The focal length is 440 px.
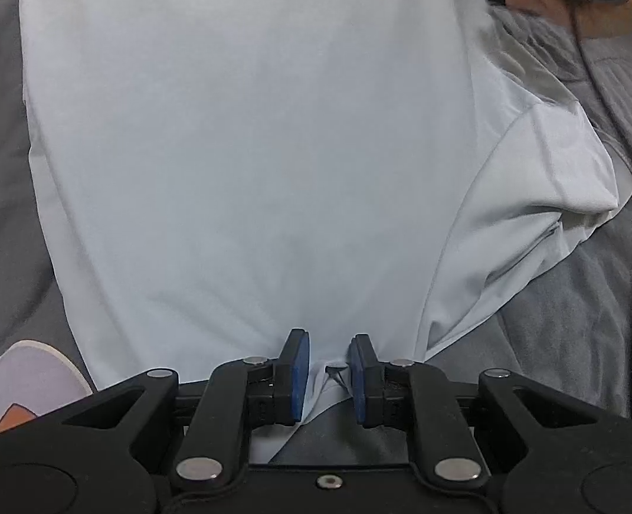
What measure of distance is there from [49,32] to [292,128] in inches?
5.70

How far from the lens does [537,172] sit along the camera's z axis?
20.2cm

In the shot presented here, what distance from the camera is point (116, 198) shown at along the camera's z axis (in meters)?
0.168

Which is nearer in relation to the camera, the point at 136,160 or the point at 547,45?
the point at 136,160

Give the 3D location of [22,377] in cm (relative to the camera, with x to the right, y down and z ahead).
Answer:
(-10.6, 4.5, 13.2)

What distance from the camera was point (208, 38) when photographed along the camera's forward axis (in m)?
0.198

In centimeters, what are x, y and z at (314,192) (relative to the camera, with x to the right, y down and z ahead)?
(-0.1, -2.7, 18.7)

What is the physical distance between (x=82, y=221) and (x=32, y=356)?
57 mm

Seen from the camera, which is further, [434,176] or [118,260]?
[434,176]

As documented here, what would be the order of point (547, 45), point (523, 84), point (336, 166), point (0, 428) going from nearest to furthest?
1. point (0, 428)
2. point (336, 166)
3. point (523, 84)
4. point (547, 45)

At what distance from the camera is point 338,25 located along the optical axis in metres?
0.216

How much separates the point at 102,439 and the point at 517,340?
0.177 meters

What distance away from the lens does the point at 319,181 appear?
0.619 ft

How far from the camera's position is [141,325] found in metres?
0.155

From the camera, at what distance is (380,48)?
21.7 cm

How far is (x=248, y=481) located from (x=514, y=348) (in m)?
0.159

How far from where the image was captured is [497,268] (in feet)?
0.604

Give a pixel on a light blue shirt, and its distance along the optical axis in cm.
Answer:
(258, 130), 19.1 cm
